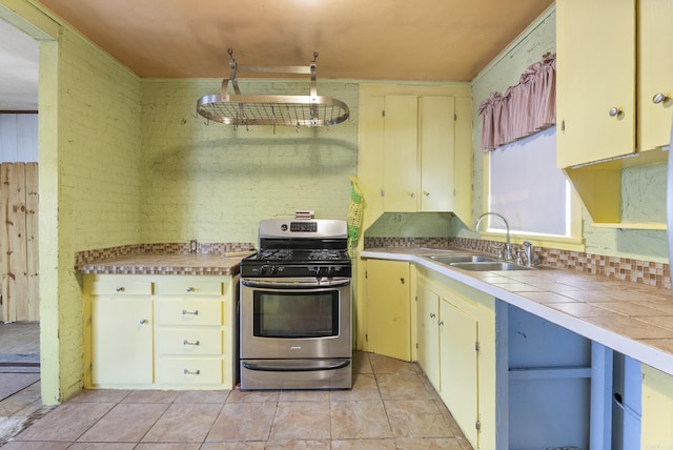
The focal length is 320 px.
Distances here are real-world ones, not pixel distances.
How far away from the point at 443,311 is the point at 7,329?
4.30m

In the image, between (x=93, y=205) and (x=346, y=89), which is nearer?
(x=93, y=205)

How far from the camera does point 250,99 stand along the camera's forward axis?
2111 millimetres

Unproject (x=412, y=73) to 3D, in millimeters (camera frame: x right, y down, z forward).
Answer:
(660, -1315, 2736)

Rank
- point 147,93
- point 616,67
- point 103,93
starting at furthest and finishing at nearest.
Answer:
1. point 147,93
2. point 103,93
3. point 616,67

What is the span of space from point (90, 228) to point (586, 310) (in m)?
2.91

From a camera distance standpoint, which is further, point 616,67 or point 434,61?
point 434,61

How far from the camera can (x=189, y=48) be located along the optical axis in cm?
236

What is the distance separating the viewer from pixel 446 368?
1941mm

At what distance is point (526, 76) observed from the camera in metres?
2.04

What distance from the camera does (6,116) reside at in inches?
136

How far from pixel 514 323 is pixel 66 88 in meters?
3.03

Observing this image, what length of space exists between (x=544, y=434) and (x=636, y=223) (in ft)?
3.47

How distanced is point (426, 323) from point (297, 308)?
95 centimetres

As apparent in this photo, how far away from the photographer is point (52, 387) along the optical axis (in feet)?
6.70

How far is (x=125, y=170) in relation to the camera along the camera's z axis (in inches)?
107

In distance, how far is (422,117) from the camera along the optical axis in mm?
2898

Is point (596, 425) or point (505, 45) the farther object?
point (505, 45)

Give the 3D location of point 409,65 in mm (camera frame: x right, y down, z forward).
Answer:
(603, -1314, 2607)

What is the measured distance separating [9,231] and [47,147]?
2.27 m

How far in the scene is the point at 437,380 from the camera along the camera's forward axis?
2082 mm

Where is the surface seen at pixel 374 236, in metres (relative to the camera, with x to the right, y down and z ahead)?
(0.38, 0.11, 3.11)

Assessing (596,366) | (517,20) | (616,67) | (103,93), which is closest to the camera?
(616,67)
